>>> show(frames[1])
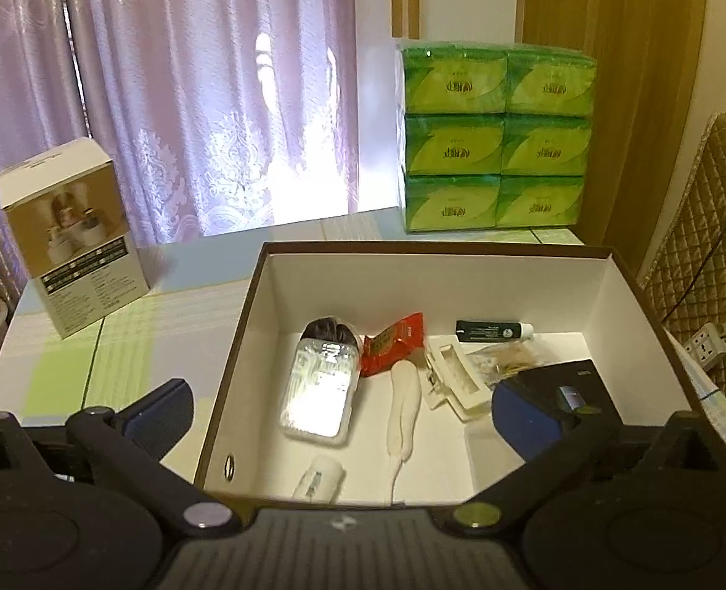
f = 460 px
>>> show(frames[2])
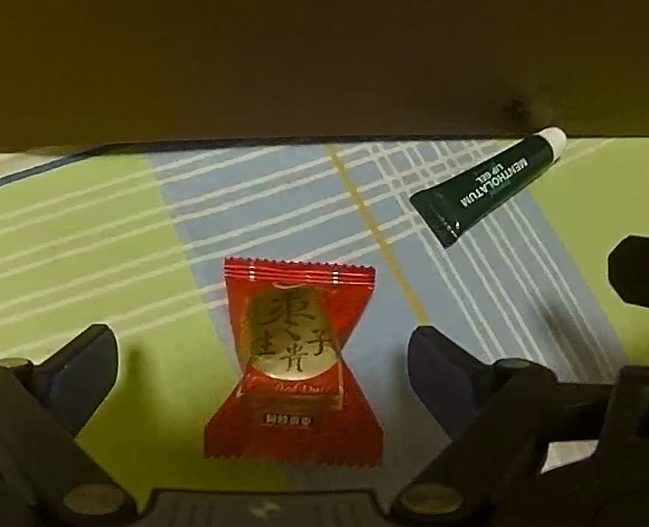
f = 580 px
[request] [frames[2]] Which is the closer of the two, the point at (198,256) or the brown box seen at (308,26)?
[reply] the brown box seen at (308,26)
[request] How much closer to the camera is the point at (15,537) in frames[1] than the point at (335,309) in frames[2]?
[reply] 11.7 centimeters
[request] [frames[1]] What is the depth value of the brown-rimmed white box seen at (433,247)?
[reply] 41.8 centimeters
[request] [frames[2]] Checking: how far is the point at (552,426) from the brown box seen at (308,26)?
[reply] 13.5 centimeters
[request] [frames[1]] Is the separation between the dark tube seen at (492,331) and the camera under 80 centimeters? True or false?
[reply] true
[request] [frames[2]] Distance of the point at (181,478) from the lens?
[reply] 17.3 centimeters
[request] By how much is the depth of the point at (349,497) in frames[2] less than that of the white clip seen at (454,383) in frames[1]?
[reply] 34.2 centimeters
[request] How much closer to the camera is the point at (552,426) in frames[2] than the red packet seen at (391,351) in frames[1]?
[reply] 34.9 centimeters
